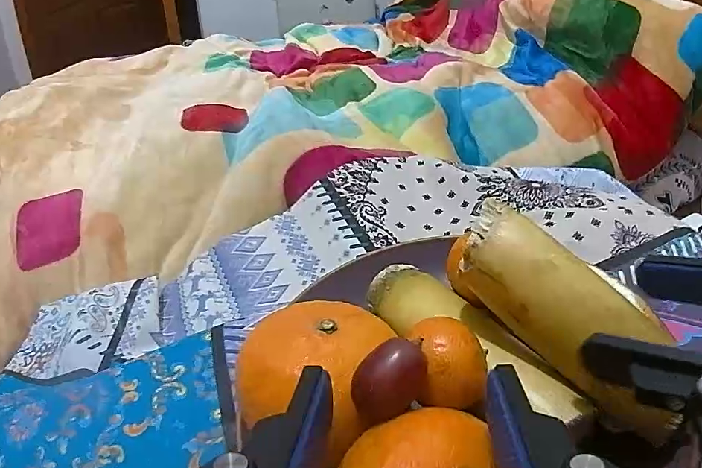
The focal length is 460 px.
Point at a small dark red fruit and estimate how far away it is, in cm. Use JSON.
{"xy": [388, 369], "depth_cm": 13.1}
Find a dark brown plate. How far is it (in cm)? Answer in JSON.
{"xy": [351, 274], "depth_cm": 23.8}
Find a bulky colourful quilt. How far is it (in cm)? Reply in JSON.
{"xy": [336, 110], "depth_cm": 53.3}
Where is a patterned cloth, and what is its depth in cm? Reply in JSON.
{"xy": [75, 401], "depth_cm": 18.8}
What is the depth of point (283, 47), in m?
0.840
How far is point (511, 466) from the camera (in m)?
0.088
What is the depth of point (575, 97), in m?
0.539
